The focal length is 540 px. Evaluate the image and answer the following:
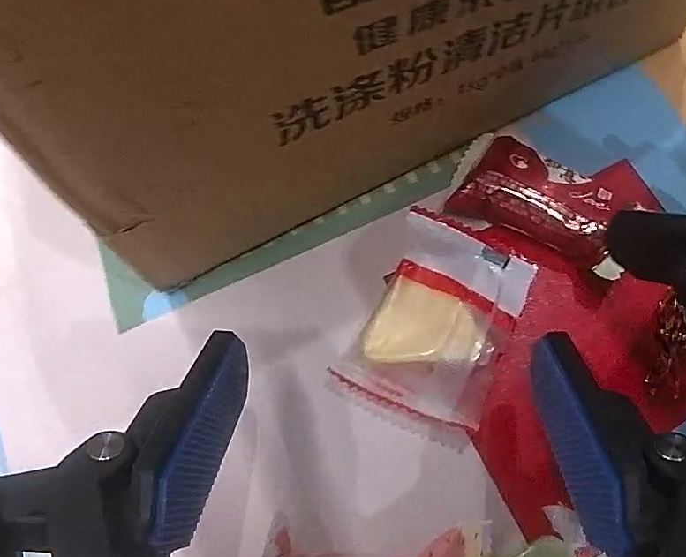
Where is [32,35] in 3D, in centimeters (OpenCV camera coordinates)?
(-5.0, -3.6, 6.9)

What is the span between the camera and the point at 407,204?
17.4 cm

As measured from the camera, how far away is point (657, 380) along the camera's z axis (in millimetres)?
141

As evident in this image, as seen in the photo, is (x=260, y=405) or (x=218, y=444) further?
(x=260, y=405)

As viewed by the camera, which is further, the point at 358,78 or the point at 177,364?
the point at 177,364

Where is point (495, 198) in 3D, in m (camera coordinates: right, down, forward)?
(0.045, -0.023, 0.155)

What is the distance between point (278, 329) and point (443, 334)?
5.0 centimetres

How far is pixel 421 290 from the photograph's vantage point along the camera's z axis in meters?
0.150

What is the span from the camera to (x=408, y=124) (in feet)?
0.480

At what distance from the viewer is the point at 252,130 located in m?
0.117

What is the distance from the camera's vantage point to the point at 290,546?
0.417 feet

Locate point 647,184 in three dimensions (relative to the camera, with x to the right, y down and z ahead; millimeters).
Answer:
(106, -30, 166)

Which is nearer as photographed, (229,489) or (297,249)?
(229,489)

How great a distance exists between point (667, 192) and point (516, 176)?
64mm

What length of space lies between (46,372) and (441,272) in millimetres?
136

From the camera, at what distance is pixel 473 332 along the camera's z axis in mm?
144

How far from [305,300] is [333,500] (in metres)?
0.061

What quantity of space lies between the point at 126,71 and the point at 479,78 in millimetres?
98

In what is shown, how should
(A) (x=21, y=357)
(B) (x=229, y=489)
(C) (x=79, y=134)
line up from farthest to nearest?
(A) (x=21, y=357)
(B) (x=229, y=489)
(C) (x=79, y=134)

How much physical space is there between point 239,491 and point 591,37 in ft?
0.582

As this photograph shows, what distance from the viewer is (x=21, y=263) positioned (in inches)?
7.22

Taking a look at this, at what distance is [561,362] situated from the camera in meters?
0.103

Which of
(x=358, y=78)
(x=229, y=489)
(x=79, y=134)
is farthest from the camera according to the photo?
(x=229, y=489)
